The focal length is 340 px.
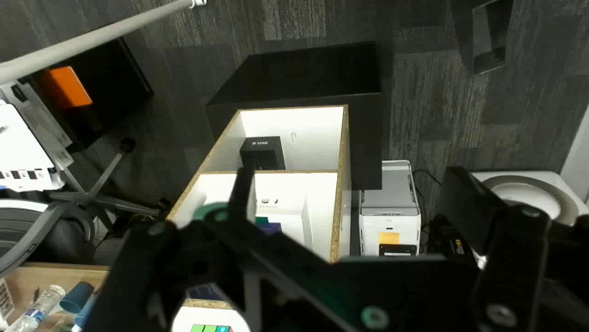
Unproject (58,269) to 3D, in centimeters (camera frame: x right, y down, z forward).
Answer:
(-77.8, 33.7, 111.2)

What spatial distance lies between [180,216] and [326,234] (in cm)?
28.7

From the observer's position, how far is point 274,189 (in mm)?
658

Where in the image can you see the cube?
[210, 329]

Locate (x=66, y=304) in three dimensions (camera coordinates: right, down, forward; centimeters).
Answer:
(-71.6, 42.8, 105.7)

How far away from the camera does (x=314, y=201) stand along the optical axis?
652mm

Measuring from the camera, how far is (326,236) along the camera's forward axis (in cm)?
69.0

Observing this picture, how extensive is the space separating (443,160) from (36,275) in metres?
1.54

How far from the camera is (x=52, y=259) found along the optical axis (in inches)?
48.72

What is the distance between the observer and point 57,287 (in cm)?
116.0

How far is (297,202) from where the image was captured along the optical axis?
64.1 centimetres

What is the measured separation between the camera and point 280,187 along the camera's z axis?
2.145ft

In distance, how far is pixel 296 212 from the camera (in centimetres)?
61.9
